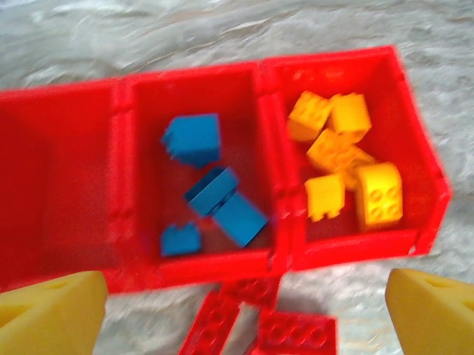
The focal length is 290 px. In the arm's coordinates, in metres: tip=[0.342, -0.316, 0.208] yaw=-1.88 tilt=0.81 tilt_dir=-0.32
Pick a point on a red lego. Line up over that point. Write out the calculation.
Red lego: pixel (211, 328)
Spot straight below the gripper: (242, 288)
Offset right in the image ≈ -0.026 m
Offset up in the image ≈ -0.031 m
Image right, in the arm's axes = (cos(yaw), sin(yaw)) = (cos(-1.88), sin(-1.88)) = (-0.304, -0.953)
Image up, in the arm's axes = (-sin(yaw), cos(yaw)) = (0.953, -0.304)
Move = offset right × image right + offset up × image up = -0.026 × (-0.304, -0.953) + (-0.031) × (0.953, -0.304) = (-0.022, 0.034) m
Goal = tip + move = (0.342, -0.316) + (-0.022, 0.034) = (0.320, -0.282) m
Distance to move = √((-0.022)² + 0.034²) = 0.040 m
Lined up to begin with (within 0.02 m)? 0.040 ≥ 0.02, so no
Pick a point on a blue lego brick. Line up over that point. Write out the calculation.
Blue lego brick: pixel (178, 242)
Spot straight below the gripper: (242, 288)
Offset right in the image ≈ -0.055 m
Offset up in the image ≈ 0.037 m
Image right, in the arm's axes = (cos(yaw), sin(yaw)) = (cos(-1.88), sin(-1.88)) = (-0.304, -0.953)
Image up, in the arm's axes = (-sin(yaw), cos(yaw)) = (0.953, -0.304)
Move = offset right × image right + offset up × image up = -0.055 × (-0.304, -0.953) + 0.037 × (0.953, -0.304) = (0.052, 0.041) m
Goal = tip + move = (0.342, -0.316) + (0.052, 0.041) = (0.394, -0.275) m
Distance to move = √(0.052² + 0.041²) = 0.066 m
Lined up to begin with (within 0.02 m)? 0.066 ≥ 0.02, so no
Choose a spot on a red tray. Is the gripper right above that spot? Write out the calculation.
Red tray: pixel (92, 188)
Spot straight below the gripper: (242, 288)
Offset right in the image ≈ -0.154 m
Offset up in the image ≈ 0.095 m
Image right, in the arm's axes = (cos(yaw), sin(yaw)) = (cos(-1.88), sin(-1.88)) = (-0.304, -0.953)
Image up, in the arm's axes = (-sin(yaw), cos(yaw)) = (0.953, -0.304)
Move = offset right × image right + offset up × image up = -0.154 × (-0.304, -0.953) + 0.095 × (0.953, -0.304) = (0.137, 0.118) m
Goal = tip + move = (0.342, -0.316) + (0.137, 0.118) = (0.479, -0.198) m
Distance to move = √(0.137² + 0.118²) = 0.181 m
Lined up (within 0.02 m)? 0.181 ≥ 0.02, so no
